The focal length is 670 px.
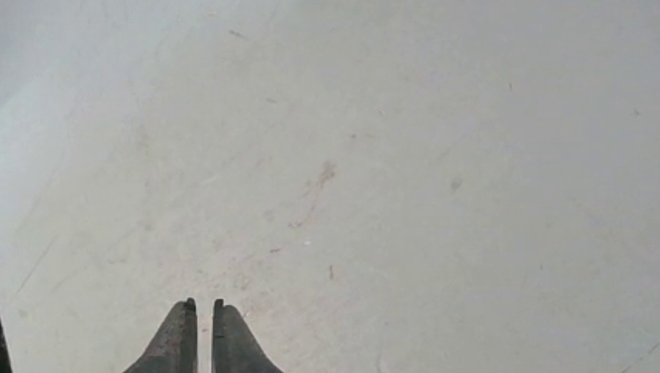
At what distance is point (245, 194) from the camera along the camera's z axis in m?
0.395

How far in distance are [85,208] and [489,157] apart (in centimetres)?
27.0

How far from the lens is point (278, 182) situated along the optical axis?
387 mm

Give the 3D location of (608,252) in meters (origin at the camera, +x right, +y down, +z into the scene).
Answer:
(0.117, 0.029, 0.307)

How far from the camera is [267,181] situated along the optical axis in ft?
1.283

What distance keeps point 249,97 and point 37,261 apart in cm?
19.8

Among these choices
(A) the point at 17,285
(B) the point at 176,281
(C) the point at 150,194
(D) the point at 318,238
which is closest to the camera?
(D) the point at 318,238

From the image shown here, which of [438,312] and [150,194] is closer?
[438,312]

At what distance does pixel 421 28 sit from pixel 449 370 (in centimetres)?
18.0

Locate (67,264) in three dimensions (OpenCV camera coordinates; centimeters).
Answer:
(-18.4, 5.4, 44.1)

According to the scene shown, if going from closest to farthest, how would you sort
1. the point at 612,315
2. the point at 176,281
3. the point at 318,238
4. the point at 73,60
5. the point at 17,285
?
the point at 612,315 → the point at 318,238 → the point at 176,281 → the point at 17,285 → the point at 73,60

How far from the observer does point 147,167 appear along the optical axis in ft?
1.424

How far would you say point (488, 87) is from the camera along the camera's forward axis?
0.352 m

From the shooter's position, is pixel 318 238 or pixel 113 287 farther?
pixel 113 287

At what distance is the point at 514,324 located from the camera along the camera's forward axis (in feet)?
1.025

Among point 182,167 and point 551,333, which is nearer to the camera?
point 551,333

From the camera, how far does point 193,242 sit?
0.401 m

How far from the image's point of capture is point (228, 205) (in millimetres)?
397

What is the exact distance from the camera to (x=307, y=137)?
1.274 feet

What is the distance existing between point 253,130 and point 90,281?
0.497 ft

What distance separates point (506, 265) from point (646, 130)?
8.2 cm

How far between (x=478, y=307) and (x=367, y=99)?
12.8cm

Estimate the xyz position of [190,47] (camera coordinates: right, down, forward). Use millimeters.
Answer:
(-95, -94, 449)
